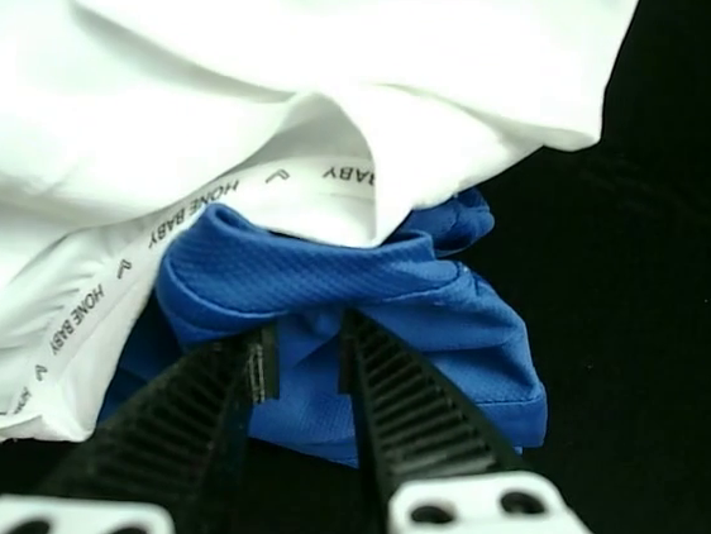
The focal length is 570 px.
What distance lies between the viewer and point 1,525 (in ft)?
0.229

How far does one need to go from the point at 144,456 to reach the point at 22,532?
2.0 cm

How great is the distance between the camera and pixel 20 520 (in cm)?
7.1

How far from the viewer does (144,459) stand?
8.7cm

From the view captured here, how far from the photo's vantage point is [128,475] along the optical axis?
8.3cm

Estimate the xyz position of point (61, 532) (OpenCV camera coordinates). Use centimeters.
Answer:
(-3.6, 3.2, 6.9)

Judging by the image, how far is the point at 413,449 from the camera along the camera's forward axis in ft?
0.295

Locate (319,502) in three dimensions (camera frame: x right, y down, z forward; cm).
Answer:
(-1.5, 9.7, 24.1)

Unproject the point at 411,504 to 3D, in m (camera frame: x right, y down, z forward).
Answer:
(0.007, 0.032, 0.078)

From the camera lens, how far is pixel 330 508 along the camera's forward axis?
24.1cm

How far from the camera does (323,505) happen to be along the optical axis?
24.1 cm

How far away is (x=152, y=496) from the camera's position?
8.1cm

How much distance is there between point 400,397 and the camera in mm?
101
